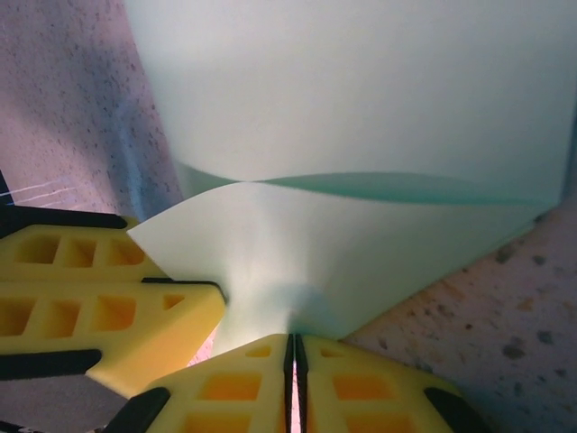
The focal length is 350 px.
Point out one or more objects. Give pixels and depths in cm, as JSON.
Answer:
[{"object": "paper", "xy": [361, 117], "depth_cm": 5.9}]

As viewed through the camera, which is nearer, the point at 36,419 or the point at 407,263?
the point at 407,263

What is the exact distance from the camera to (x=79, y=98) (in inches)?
6.15

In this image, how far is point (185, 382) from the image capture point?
0.213 ft

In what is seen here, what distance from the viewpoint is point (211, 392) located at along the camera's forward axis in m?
0.07

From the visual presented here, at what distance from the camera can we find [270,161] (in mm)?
78

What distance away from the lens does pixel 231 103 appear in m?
0.08

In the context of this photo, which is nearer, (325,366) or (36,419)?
(325,366)

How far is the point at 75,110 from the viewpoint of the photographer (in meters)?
0.17

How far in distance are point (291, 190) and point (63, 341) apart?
0.209 ft

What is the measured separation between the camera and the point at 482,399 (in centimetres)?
6.2

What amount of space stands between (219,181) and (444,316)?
6.3cm

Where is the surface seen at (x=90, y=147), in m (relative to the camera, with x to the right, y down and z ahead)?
(-0.097, -0.035, 0.170)

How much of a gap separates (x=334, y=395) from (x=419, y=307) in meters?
0.02

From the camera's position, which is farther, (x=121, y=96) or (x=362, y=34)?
(x=121, y=96)

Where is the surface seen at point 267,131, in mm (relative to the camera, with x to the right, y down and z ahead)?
(-5, -19, 76)

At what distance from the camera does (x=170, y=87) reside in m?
0.10

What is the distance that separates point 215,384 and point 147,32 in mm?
90
